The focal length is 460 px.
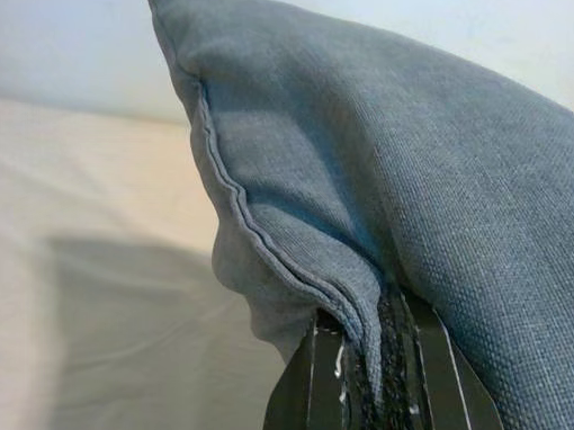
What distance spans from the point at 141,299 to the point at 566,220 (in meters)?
0.397

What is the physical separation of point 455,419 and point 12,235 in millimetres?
500

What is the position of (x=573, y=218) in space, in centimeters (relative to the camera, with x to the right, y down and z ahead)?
(6.6, 0.1, 10.2)

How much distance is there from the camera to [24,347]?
36.4 cm

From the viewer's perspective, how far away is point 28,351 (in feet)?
1.186

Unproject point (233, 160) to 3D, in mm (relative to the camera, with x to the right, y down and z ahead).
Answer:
(-17, -17, 147)

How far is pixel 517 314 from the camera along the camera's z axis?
0.084 metres

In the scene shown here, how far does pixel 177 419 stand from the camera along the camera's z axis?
0.343 m

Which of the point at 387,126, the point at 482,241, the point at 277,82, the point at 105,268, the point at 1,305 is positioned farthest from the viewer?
the point at 105,268

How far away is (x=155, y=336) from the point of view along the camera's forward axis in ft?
1.328

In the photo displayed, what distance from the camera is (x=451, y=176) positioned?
0.369 feet

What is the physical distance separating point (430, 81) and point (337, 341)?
0.107m

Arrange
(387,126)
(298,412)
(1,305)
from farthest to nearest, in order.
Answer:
1. (1,305)
2. (387,126)
3. (298,412)

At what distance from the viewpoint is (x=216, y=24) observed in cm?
21.7

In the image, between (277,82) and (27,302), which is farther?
(27,302)

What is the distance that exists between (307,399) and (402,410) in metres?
0.015

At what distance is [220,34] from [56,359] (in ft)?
0.949

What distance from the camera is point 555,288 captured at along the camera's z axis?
0.089m

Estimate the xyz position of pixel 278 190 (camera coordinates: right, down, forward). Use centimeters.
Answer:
(-0.2, -0.6, 12.6)

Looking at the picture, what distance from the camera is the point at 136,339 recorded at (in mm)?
396

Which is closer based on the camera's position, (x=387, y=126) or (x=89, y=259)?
(x=387, y=126)

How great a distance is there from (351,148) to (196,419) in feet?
0.962
